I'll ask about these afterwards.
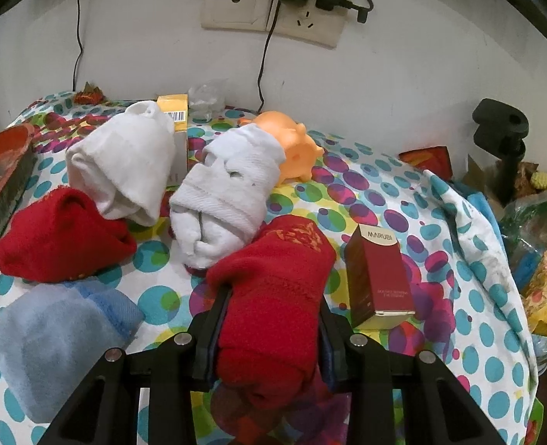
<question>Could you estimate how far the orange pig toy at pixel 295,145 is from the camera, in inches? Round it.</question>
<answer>The camera is 7 inches from the orange pig toy at pixel 295,145.</answer>
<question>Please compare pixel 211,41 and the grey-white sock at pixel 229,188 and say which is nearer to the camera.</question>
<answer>The grey-white sock at pixel 229,188, I think.</answer>
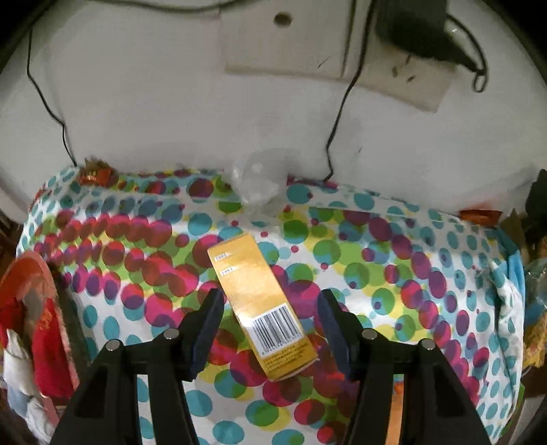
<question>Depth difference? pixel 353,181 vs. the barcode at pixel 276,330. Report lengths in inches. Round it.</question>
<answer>Looks like 4 inches.</answer>
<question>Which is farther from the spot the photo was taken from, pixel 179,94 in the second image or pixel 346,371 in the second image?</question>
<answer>Probably pixel 179,94 in the second image.</answer>
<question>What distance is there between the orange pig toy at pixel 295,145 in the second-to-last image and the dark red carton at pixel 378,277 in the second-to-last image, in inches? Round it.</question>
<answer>roughly 4 inches</answer>
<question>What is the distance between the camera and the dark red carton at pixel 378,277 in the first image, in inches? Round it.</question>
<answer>The depth is 5 inches.</answer>
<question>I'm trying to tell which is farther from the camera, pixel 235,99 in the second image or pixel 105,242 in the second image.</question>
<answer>Pixel 105,242 in the second image is deeper.</answer>
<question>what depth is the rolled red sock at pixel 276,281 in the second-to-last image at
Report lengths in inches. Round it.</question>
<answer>It's roughly 3 inches from the lens.</answer>
